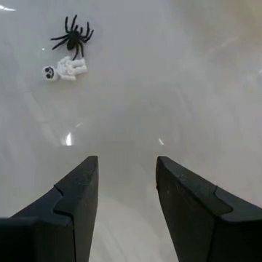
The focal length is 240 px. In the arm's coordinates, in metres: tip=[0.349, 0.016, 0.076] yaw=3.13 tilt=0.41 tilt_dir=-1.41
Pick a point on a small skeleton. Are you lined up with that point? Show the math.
Small skeleton: at (65, 70)
Going straight down, the gripper lands at: (131, 158)
Offset right in the image ≈ -0.052 m
Offset up in the image ≈ 0.068 m
Image right, in the arm's axes = (cos(yaw), sin(yaw)) = (cos(3.13), sin(3.13)) = (-1.000, 0.012)
Image up, in the arm's axes = (-sin(yaw), cos(yaw)) = (-0.012, -1.000)
Move = offset right · image right + offset up · image up = -0.052 · (-1.000, 0.012) + 0.068 · (-0.012, -1.000) = (0.051, -0.069) m
Goal = tip + move = (0.349, 0.016) + (0.051, -0.069) = (0.400, -0.053) m
Length of the move = √(0.051² + (-0.069)²) = 0.086 m
Lined up (within 0.02 m)? 0.086 ≥ 0.02, so no
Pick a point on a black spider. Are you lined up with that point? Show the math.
Black spider: at (72, 33)
Going straight down, the gripper lands at: (131, 158)
Offset right in the image ≈ -0.048 m
Offset up in the image ≈ 0.100 m
Image right, in the arm's axes = (cos(yaw), sin(yaw)) = (cos(3.13), sin(3.13)) = (-1.000, 0.012)
Image up, in the arm's axes = (-sin(yaw), cos(yaw)) = (-0.012, -1.000)
Move = offset right · image right + offset up · image up = -0.048 · (-1.000, 0.012) + 0.100 · (-0.012, -1.000) = (0.047, -0.101) m
Goal = tip + move = (0.349, 0.016) + (0.047, -0.101) = (0.396, -0.085) m
Length of the move = √(0.047² + (-0.101)²) = 0.111 m
Lined up (within 0.02 m)? 0.111 ≥ 0.02, so no
